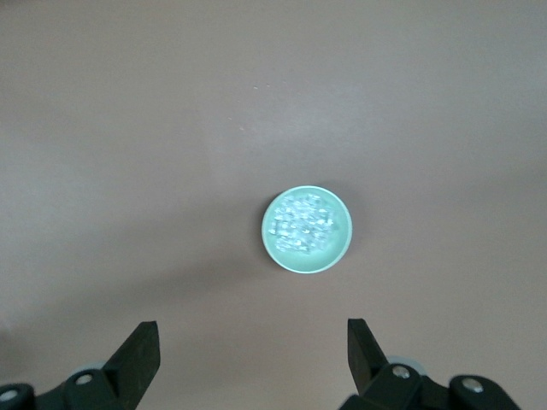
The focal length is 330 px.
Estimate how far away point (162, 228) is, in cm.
54.0
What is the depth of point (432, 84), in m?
0.54
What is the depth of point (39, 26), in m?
0.49
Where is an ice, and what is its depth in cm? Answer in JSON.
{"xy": [301, 224], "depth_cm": 52.5}
